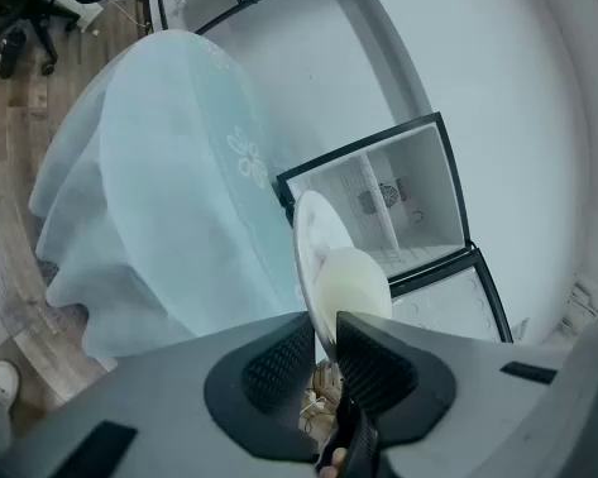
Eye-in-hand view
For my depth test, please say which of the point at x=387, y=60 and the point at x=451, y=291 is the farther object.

I'd go with the point at x=387, y=60.

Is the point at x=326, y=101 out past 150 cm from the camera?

No

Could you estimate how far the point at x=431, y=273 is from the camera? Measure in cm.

Roughly 43.6 cm from the viewpoint.

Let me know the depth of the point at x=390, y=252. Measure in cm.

I'd say 60.7 cm.

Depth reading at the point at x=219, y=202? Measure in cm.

29.9 cm from the camera.

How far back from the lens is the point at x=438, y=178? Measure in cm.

Roughly 43.5 cm.

